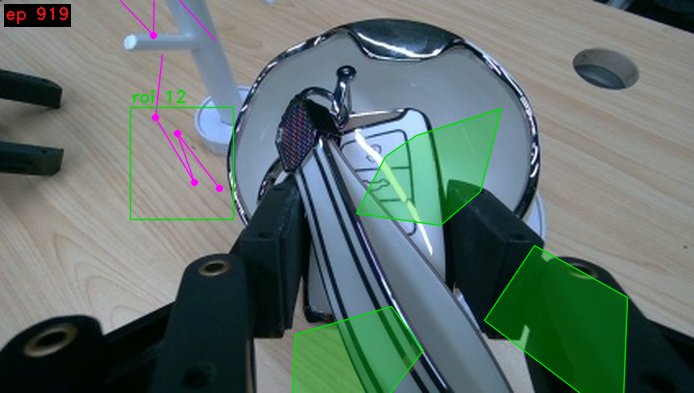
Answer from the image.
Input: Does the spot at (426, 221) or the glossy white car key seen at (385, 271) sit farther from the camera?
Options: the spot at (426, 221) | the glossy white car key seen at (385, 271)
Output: the spot at (426, 221)
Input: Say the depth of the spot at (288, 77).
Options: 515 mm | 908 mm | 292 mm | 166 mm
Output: 166 mm
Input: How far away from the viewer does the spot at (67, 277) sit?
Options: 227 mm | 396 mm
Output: 227 mm
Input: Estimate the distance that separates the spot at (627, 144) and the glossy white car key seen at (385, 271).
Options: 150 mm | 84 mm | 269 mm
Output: 269 mm
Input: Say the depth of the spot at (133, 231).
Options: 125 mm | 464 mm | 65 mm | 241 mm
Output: 241 mm
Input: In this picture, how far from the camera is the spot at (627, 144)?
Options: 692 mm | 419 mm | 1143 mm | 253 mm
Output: 253 mm
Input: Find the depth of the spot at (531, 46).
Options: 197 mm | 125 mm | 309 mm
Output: 309 mm
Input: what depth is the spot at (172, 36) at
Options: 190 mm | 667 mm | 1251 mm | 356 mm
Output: 190 mm
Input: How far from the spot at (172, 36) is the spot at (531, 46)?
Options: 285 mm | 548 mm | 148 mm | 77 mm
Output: 285 mm
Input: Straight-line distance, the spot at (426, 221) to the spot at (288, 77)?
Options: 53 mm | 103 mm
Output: 103 mm
